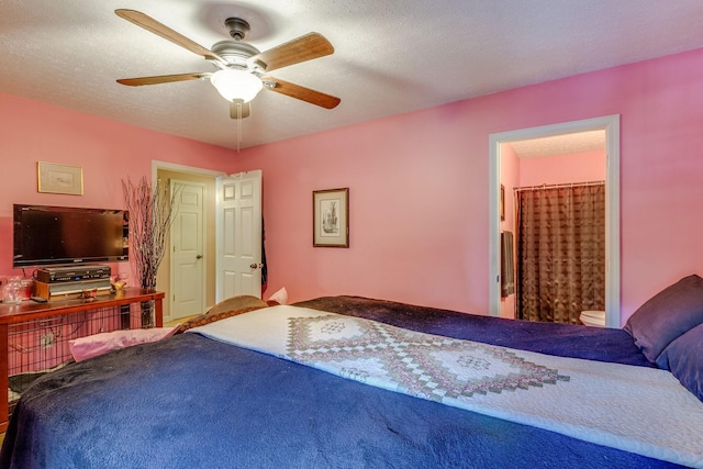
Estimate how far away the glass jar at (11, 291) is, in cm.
260.5
